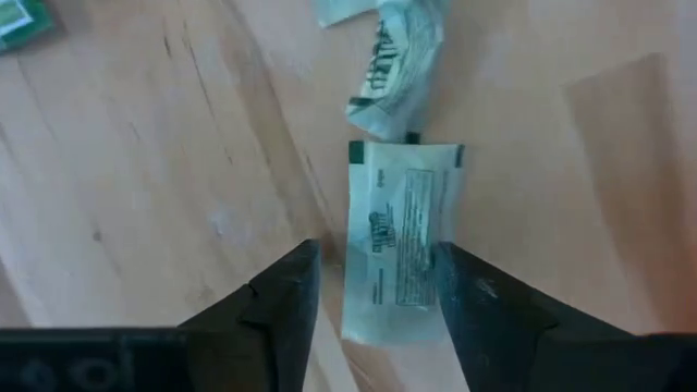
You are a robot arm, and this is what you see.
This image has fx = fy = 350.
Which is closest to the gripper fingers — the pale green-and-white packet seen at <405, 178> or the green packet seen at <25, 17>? Closer one's the pale green-and-white packet.
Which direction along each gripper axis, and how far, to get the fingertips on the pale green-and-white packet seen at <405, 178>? Move 0.006 m right, 0.025 m up and 0.005 m forward.
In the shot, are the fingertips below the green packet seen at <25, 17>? Yes.
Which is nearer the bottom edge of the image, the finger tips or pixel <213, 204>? The finger tips are nearer the bottom of the image than pixel <213, 204>.
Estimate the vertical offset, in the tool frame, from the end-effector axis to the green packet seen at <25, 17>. The gripper's vertical error to the green packet seen at <25, 17>, expressed in its own frame, is 0.069 m up.
